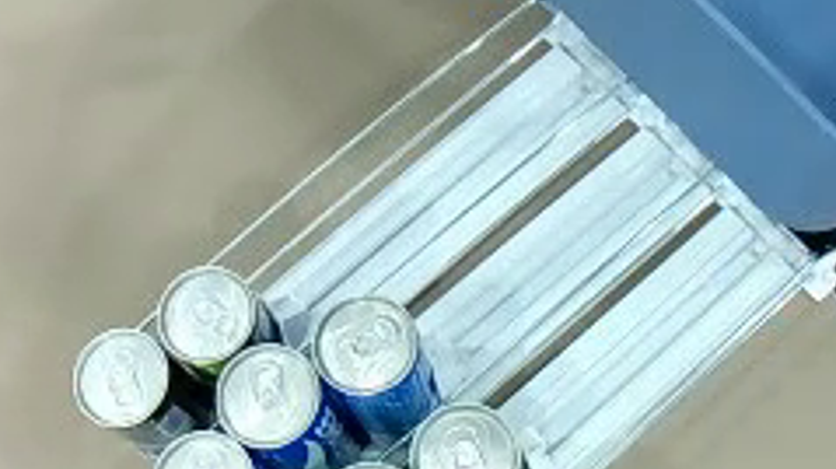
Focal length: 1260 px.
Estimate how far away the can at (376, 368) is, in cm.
61.0
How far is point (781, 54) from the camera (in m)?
0.528
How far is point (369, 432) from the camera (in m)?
0.641
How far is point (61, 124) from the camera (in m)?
0.798
